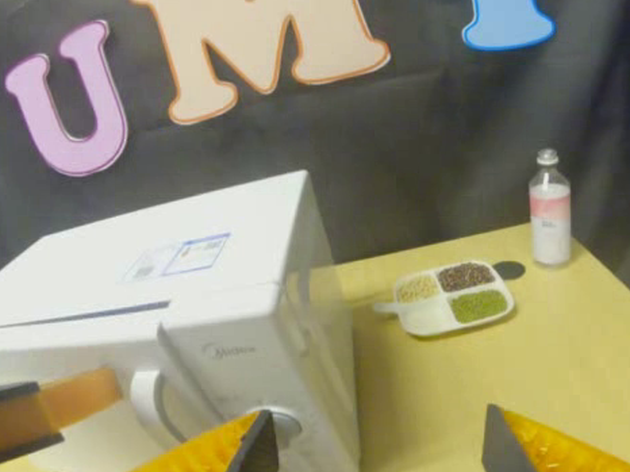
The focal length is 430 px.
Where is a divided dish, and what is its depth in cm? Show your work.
Position in the image: (452, 298)
Opposite edges: (390, 313), (505, 286)
Apparent span = sqrt((505 - 390)^2 + (313 - 286)^2) = 118 px
Real span: about 16.5 cm
Distance = focal length * real span / apparent span = 430 * 16.5 / 118 = 60.1 cm
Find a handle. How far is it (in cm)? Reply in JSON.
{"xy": [146, 406], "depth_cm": 23.6}
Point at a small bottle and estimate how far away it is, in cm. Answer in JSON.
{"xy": [552, 210], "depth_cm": 54.3}
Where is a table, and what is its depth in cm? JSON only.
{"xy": [590, 378], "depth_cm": 39.5}
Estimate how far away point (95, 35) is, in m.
0.529
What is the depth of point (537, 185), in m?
0.549
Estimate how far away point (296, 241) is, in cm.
33.6
